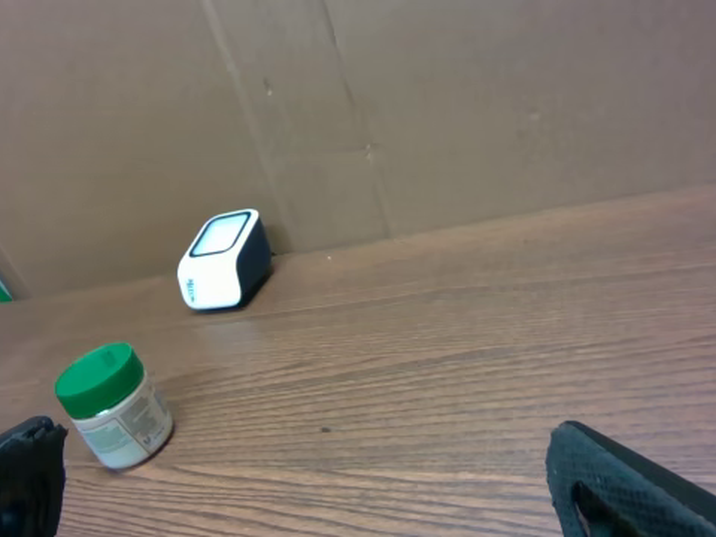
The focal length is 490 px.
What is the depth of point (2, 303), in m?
0.979
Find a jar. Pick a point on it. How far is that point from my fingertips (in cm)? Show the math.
Where the fingertips would meet: pixel (316, 444), depth ~ 9.5 cm
Jar: pixel (105, 390), depth ~ 36.6 cm
Forward = object depth - fingertip depth = 36.6 - 9.5 = 27.1 cm
Right of the fingertips ~ -16.1 cm
Down from the fingertips ~ 5.9 cm
Total distance = sqrt(forward**2 + right**2 + down**2) = sqrt(27.1**2 + (-16.1)**2 + 5.9**2) = 32.1 cm
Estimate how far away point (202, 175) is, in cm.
70.4
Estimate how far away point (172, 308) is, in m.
0.673
